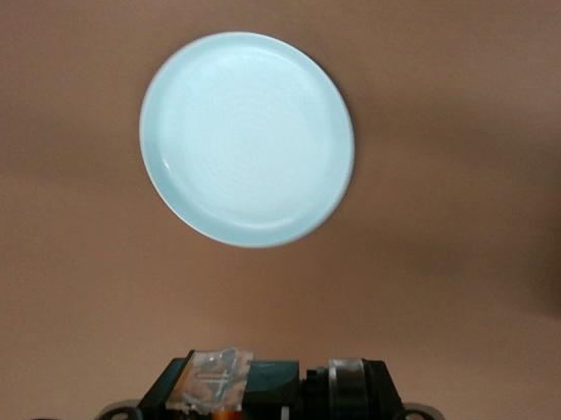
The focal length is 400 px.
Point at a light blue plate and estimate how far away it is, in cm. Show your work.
Location: (248, 135)
Edge pixels: (140, 140), (353, 140)
Span in pixels = 353 − 140 = 213 px
Physical span ≈ 18.6 cm
Depth = focal length × physical span / span in pixels = 400 × 18.6 / 213 = 34.9 cm
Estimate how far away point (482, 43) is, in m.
0.311
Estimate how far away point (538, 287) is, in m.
0.401
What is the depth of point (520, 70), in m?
0.318
